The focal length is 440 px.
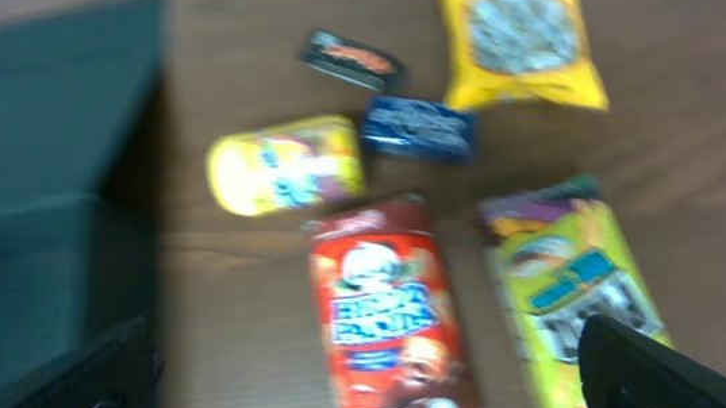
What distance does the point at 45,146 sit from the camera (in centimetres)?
37.2

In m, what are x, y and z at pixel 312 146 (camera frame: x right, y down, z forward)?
(-0.032, -0.037, 0.282)

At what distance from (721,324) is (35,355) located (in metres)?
0.465

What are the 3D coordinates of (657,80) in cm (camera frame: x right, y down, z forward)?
(22.2, -9.3, 32.6)

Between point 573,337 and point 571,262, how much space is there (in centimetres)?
4.2

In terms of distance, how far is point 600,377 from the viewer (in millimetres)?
87

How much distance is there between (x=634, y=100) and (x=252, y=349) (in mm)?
331

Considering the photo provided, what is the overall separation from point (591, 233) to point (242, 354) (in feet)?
0.786

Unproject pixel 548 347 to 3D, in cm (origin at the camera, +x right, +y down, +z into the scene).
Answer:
(10.3, 8.0, 24.7)

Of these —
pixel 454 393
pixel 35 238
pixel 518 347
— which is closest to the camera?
pixel 454 393

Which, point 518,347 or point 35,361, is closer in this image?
point 518,347

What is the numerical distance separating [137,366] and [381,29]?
340mm

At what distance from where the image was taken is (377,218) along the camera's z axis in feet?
0.894

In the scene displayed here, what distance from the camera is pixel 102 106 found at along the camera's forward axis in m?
0.378

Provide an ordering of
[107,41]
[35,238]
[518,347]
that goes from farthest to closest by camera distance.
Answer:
[107,41] → [35,238] → [518,347]

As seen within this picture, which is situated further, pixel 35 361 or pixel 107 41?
pixel 107 41

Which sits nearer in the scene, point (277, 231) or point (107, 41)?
point (277, 231)

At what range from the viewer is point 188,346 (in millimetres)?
309

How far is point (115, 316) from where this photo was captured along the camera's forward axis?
27.6 cm

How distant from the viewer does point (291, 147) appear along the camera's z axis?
0.928 ft

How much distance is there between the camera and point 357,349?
25.4cm

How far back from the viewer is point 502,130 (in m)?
0.329
